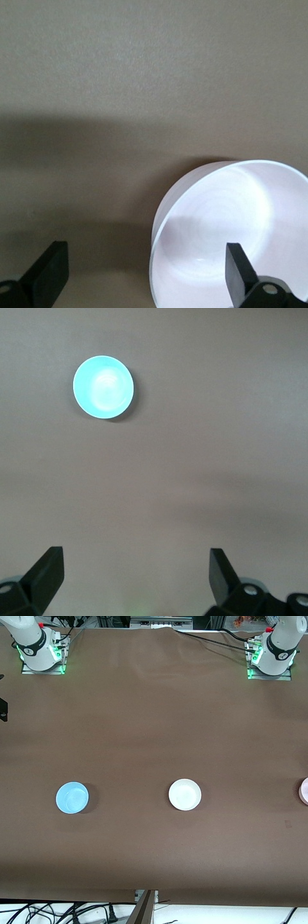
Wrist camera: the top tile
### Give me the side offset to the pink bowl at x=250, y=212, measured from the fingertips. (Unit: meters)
0.074 m right

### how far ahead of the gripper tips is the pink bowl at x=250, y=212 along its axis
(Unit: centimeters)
4.6 cm

